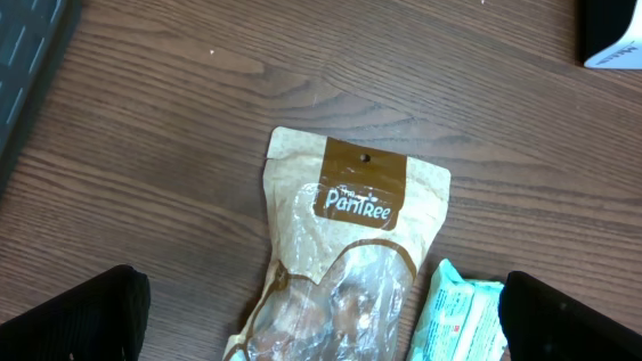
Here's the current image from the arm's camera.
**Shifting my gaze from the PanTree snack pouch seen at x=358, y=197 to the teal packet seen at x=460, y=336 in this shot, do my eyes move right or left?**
right

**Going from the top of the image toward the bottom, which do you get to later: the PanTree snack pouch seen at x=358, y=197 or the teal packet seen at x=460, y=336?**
the teal packet

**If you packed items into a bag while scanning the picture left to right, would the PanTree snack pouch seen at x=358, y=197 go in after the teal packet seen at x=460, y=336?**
no

